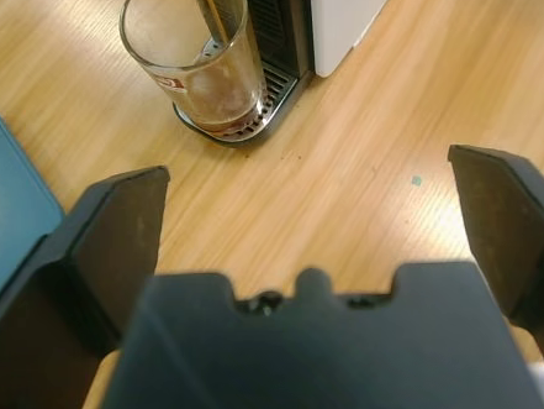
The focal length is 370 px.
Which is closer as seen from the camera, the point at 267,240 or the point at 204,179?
the point at 267,240

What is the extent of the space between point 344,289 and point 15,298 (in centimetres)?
21.8

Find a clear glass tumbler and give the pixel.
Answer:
(189, 40)

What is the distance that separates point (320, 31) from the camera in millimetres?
242

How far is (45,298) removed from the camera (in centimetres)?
7.5

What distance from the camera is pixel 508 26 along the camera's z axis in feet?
0.961

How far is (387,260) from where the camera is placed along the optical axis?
0.259m

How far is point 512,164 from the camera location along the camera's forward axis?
3.33 inches

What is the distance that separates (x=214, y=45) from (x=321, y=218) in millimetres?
163

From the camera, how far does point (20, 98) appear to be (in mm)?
343

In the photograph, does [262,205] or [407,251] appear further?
[262,205]

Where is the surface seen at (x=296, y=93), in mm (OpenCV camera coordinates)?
(20, -88, 286)

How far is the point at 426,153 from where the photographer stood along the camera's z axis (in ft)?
0.902

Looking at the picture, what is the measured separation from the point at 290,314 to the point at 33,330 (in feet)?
0.168

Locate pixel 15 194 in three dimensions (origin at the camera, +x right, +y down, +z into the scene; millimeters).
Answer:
(-205, -8, 315)

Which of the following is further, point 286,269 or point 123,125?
point 123,125

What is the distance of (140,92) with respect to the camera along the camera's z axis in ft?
1.074

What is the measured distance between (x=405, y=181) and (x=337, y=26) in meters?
0.124
